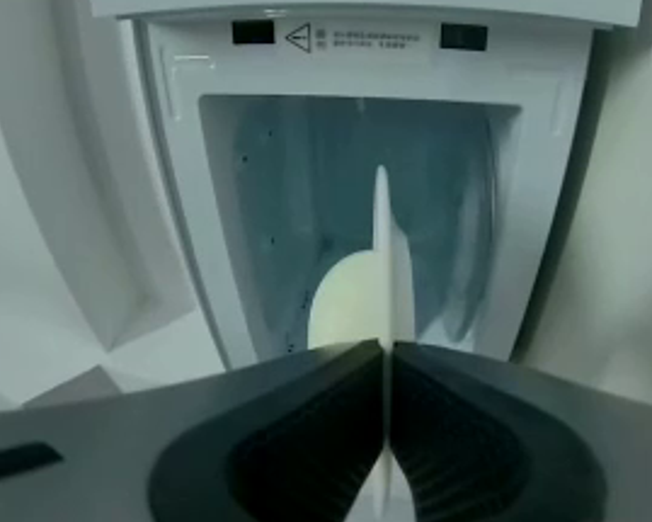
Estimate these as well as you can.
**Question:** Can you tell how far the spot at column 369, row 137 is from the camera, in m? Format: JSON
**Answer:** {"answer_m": 0.438}

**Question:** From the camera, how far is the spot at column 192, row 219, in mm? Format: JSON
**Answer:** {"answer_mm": 237}

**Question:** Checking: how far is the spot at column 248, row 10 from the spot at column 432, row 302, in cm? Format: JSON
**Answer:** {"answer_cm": 38.3}

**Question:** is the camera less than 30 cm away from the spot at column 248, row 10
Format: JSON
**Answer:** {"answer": true}

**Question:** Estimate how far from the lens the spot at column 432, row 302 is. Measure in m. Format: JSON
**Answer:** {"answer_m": 0.441}

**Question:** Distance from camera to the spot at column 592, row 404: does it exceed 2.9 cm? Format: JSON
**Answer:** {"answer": true}

